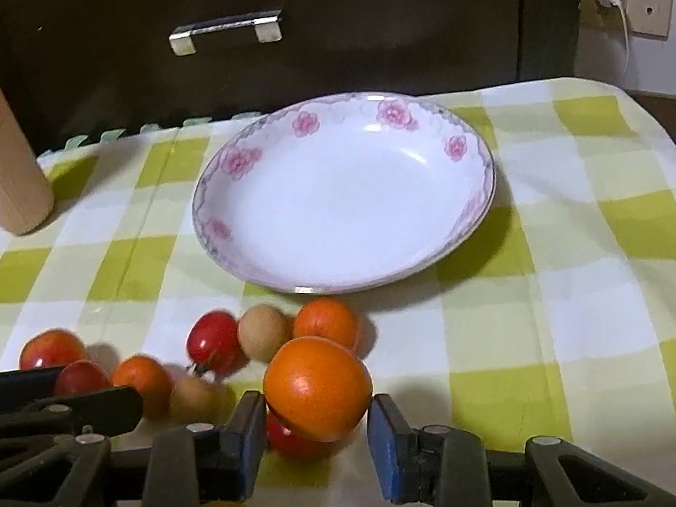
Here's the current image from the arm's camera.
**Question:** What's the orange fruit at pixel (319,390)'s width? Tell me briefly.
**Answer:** 30 mm or so.

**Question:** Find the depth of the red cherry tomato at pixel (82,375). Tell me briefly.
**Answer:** 188 mm.

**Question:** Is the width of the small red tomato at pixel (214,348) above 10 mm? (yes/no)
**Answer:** Yes

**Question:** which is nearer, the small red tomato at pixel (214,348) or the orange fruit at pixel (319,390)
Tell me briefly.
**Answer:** Closer: the orange fruit

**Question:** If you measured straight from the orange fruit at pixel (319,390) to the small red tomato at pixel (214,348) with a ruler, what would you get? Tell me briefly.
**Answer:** Just about 126 mm.

